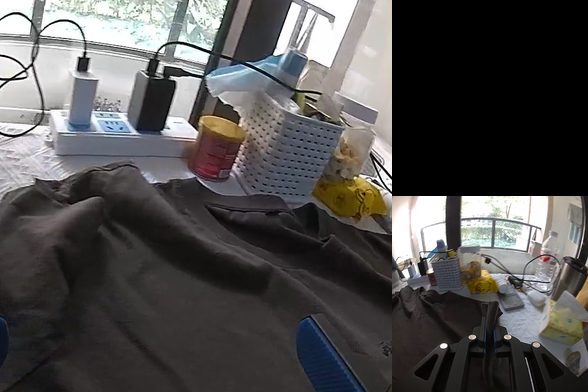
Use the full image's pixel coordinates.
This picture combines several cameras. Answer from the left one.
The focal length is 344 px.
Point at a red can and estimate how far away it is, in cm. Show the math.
Location: (215, 145)
Endpoints: (195, 143), (236, 155)
Size in pixels = sqrt((236 - 195)^2 + (155 - 143)^2) = 43 px
True size: about 5.1 cm
Depth = focal length * true size / size in pixels = 344 * 5.1 / 43 = 40.8 cm
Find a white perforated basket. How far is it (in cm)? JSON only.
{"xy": [290, 145], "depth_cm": 35.0}
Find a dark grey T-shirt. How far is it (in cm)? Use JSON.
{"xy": [184, 296], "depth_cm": 25.1}
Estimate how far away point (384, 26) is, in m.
1.61
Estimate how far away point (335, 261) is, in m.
0.30
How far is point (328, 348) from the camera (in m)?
0.09
